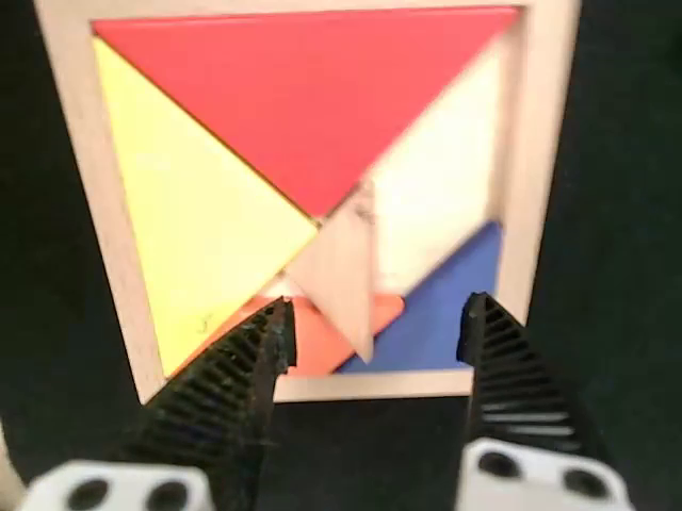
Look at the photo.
the square wooden tray at (544, 160) distance from viewpoint:
13.1 centimeters.
closest to lens, the spot at (624, 64) or the spot at (572, 365):
The spot at (624, 64).
depth at the spot at (662, 78):
13.0 centimeters.
